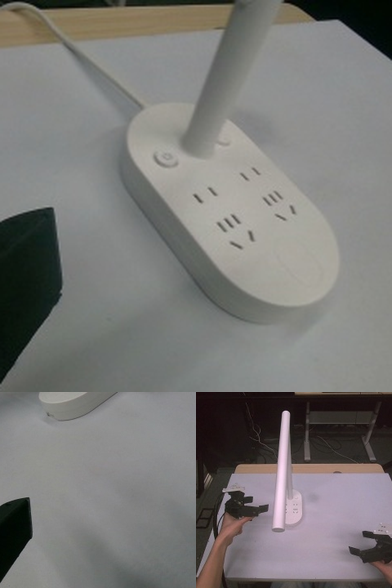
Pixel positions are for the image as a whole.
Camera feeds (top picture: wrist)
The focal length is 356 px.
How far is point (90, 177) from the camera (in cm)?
24.7
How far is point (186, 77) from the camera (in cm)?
35.7
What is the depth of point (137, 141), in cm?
23.9
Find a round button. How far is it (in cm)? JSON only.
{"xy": [167, 157], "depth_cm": 23.4}
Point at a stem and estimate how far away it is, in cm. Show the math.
Pixel: (224, 80)
Edges: (212, 65), (244, 80)
Span in the image = sqrt((244 - 212)^2 + (80 - 65)^2) = 35 px
True span: about 2.0 cm
Depth = focal length * true span / span in the image = 356 * 2.0 / 35 = 20.3 cm
